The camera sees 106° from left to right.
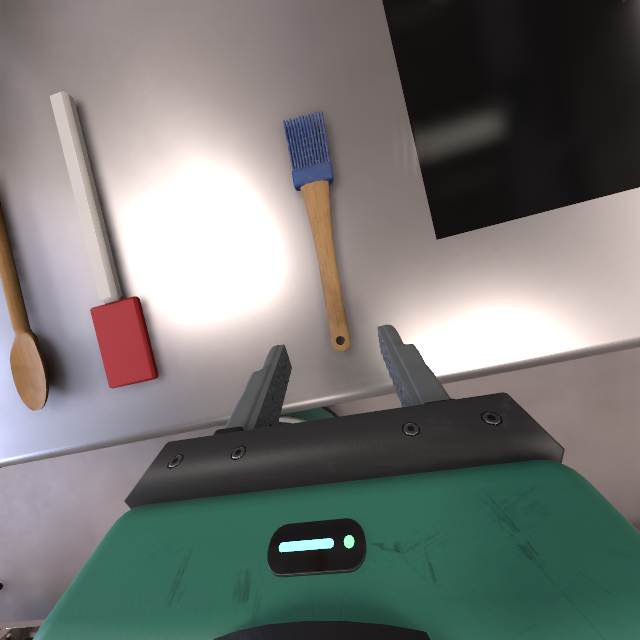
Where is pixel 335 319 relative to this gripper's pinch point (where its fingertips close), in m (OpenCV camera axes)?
(0.005, -0.020, 0.048)

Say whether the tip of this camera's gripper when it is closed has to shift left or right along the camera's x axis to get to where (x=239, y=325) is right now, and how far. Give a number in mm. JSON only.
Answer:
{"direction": "left", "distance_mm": 87}

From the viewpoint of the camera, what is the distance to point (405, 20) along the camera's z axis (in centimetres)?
20.3

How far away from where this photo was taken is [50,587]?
1.340 metres

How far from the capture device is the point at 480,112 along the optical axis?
199 mm

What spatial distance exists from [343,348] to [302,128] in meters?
0.195

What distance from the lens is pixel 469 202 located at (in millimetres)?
203

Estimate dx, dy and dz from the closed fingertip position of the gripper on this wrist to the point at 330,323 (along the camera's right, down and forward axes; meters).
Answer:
(0.001, -0.016, 0.049)

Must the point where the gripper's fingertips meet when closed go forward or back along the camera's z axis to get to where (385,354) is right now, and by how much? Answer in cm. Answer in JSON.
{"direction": "back", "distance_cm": 2.9}

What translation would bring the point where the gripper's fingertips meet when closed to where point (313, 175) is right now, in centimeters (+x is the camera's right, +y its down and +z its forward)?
(-1.4, -14.4, 4.3)

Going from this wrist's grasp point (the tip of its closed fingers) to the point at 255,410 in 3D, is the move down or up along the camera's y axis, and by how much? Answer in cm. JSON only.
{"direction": "down", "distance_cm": 2.2}

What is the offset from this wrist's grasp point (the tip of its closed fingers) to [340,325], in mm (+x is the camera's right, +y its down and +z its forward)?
(9, -14, 47)

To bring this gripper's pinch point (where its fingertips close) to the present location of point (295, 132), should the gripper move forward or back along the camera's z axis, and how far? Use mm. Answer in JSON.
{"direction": "forward", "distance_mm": 43}

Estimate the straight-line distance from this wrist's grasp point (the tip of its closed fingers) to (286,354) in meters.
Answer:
0.032

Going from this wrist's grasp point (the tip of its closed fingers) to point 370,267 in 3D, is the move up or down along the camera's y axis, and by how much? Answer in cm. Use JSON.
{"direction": "up", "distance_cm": 6.7}

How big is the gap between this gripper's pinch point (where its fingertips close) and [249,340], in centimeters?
10.2

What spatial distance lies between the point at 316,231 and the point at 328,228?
11 millimetres

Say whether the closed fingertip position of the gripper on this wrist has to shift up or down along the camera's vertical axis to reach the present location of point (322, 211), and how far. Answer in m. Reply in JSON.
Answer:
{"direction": "up", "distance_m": 0.114}

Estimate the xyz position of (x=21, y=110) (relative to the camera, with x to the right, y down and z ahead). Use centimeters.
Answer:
(-31.2, -21.9, 24.8)

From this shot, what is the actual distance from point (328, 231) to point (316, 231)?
0.011m
